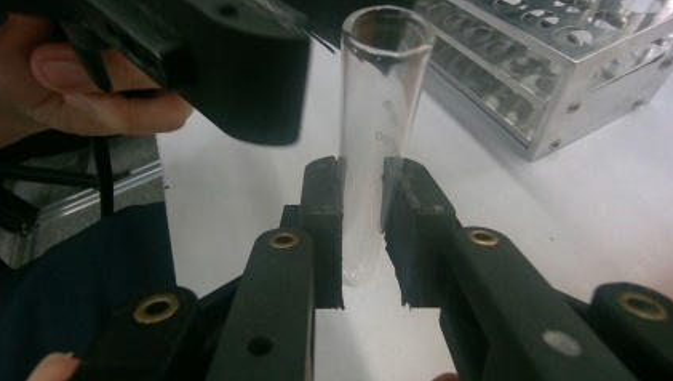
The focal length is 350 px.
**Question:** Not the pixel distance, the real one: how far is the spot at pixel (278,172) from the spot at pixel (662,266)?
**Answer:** Around 23.1 centimetres.

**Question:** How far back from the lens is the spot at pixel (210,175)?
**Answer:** The depth is 26.8 centimetres.

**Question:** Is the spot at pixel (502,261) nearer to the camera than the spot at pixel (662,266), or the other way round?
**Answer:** The spot at pixel (502,261) is the nearer one.

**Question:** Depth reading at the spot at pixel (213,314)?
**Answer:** It's about 6.5 centimetres away.

